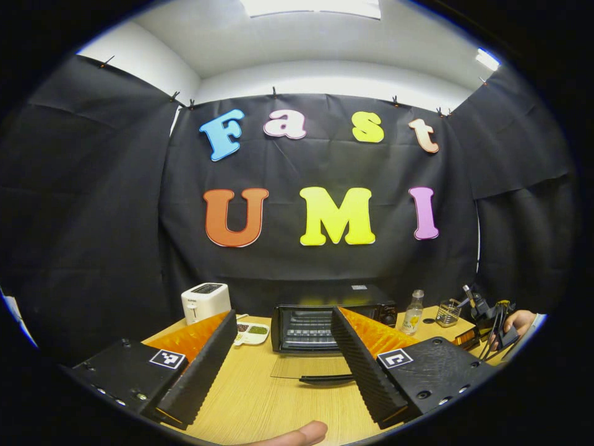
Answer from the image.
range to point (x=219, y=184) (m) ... 0.882
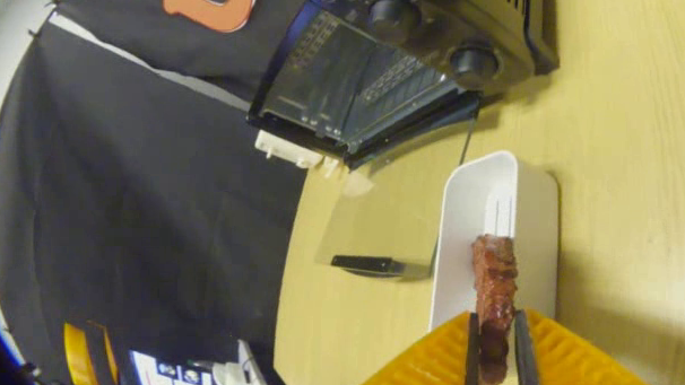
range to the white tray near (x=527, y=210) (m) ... 0.190
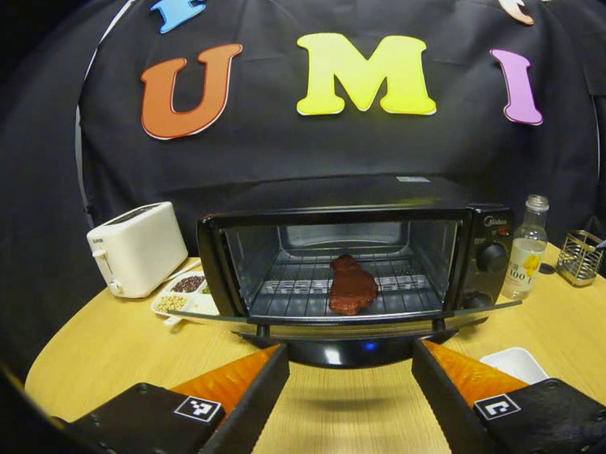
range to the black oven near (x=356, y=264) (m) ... 0.361
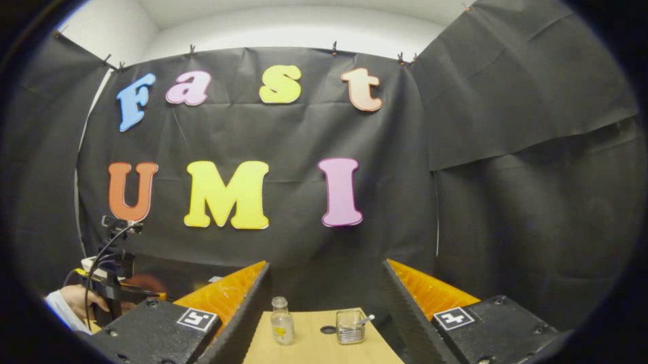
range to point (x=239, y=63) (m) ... 0.909
